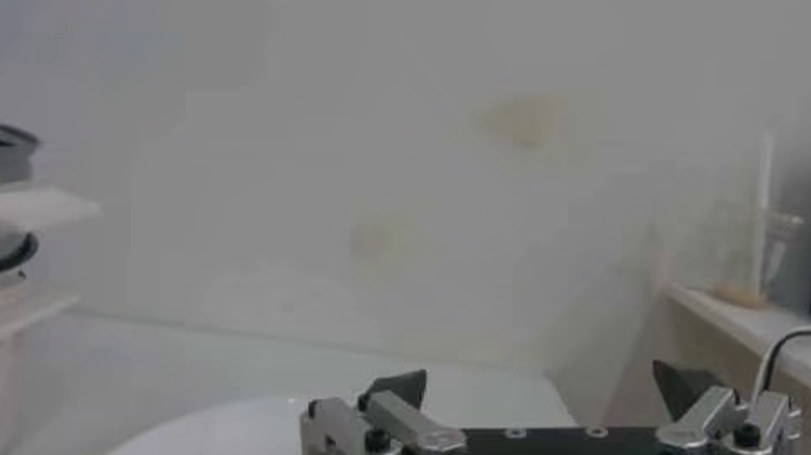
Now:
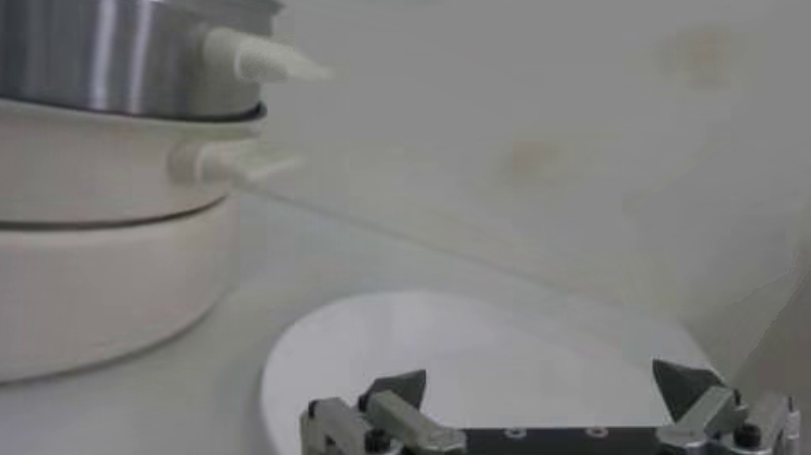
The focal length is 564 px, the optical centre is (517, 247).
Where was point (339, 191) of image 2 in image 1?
[172, 298]
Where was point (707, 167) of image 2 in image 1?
[541, 225]
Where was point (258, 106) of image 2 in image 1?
[25, 245]
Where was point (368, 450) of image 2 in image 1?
on the gripper
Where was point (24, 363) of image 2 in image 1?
out of view
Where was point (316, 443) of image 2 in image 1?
on the gripper
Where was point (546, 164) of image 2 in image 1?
[385, 242]
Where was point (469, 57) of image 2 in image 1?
[291, 149]
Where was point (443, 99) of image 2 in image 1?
[271, 193]
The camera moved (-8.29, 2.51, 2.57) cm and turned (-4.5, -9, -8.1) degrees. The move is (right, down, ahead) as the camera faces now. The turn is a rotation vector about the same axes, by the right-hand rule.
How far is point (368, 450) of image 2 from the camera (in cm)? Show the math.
Match in image 1: it moves with the camera, so can't triangulate
Depth by eye ≈ 14.6 cm
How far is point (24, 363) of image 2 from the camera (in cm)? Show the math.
Match in image 1: out of view, so can't triangulate
Depth by eye ≈ 27.9 cm
